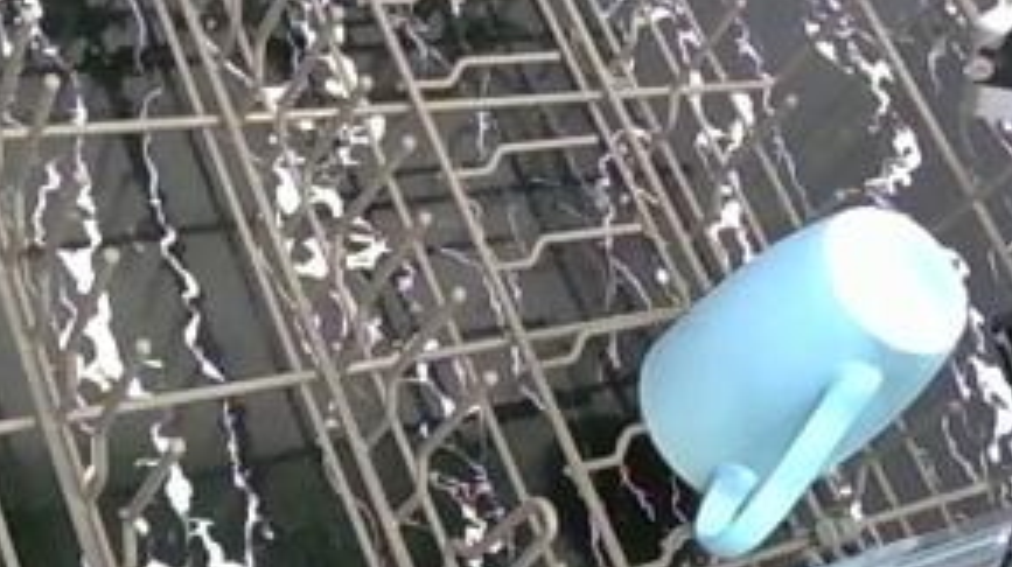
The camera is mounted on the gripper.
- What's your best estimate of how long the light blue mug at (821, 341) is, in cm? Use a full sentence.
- The overall length of the light blue mug at (821, 341) works out to 12 centimeters.
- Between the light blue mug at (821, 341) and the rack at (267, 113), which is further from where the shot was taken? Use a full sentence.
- Checking the rack at (267, 113) against the light blue mug at (821, 341), the farther from the camera turns out to be the rack.
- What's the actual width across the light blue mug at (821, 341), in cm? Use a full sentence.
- Side to side, the width of the light blue mug at (821, 341) is about 8 centimeters.
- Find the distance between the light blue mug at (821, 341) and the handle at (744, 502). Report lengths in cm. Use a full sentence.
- A string stretched from the light blue mug at (821, 341) to the handle at (744, 502) would measure 7 centimeters.
